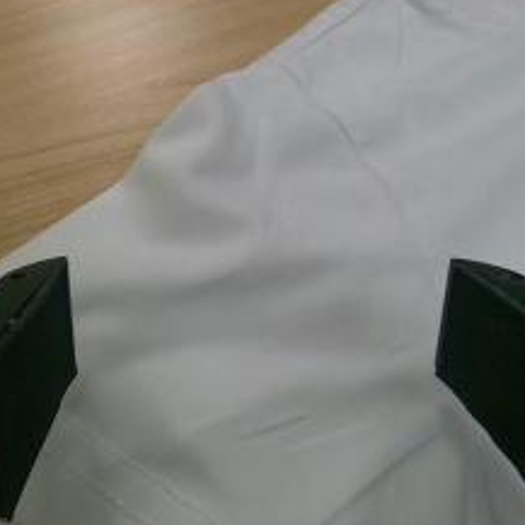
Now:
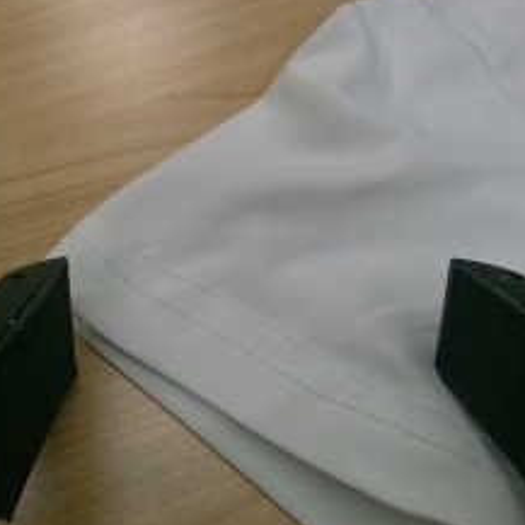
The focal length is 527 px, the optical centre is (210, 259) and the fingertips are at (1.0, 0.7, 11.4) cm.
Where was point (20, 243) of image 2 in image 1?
[20, 211]
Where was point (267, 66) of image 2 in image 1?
[238, 58]
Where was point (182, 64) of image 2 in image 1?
[164, 55]
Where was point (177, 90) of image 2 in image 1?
[159, 79]
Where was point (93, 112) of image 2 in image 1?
[84, 98]
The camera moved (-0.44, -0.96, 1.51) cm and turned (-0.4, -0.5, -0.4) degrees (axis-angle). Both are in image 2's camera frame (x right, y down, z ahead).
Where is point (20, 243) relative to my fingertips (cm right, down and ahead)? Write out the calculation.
In image 1: (20, 211)
Lens distortion: small
With the camera's turn undone = (20, 211) rotated by (0.4, 0.5, 0.4) degrees = (25, 206)
Disparity in y = 206 − 243 = -37 px
Pixels from centre = 206 − 259 = -53 px
Depth = (focal length × move down − pixels from centre × move ahead) ÷ disparity = (527 × (-0.96) − (-53) × 1.51) ÷ (-37) = (-505.92 − (-80.03)) ÷ (-37) = -425.89 ÷ (-37) = 11.5 cm
Right of the camera = (x − centre x) × depth ÷ focal length = (20 − 210) × 11.5 ÷ 527 = -4.1 cm
Down from the camera = (y − centre y) × depth ÷ focal length = (243 − 259) × 11.5 ÷ 527 = -0.3 cm
From the fingertips = (right, down, depth) − fingertips = (-4.1, -0.3, 11.5) − (1.0, 0.7, 11.4) = (-5.1, -1.0, 0.1) cm
If I closed now, would that point be between the fingertips? no
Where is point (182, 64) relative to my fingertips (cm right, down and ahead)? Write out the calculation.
In image 1: (164, 55)
Lens distortion: small
With the camera's turn undone = (164, 55) rotated by (0.4, 0.5, 0.4) degrees = (170, 51)
Disparity in y = 51 − 64 = -13 px
Pixels from centre = 51 − 259 = -208 px
Depth = (focal length × move down − pixels from centre × move ahead) ÷ disparity = (527 × (-0.96) − (-208) × 1.51) ÷ (-13) = (-505.92 − (-314.08)) ÷ (-13) = -191.84 ÷ (-13) = 14.8 cm
Right of the camera = (x − centre x) × depth ÷ focal length = (182 − 210) × 14.8 ÷ 527 = -0.8 cm
Down from the camera = (y − centre y) × depth ÷ focal length = (64 − 259) × 14.8 ÷ 527 = -5.5 cm
From the fingertips = (right, down, depth) − fingertips = (-0.8, -5.5, 14.8) − (1.0, 0.7, 11.4) = (-1.8, -6.2, 3.4) cm
If I closed now, would that point be between the fingertips? no
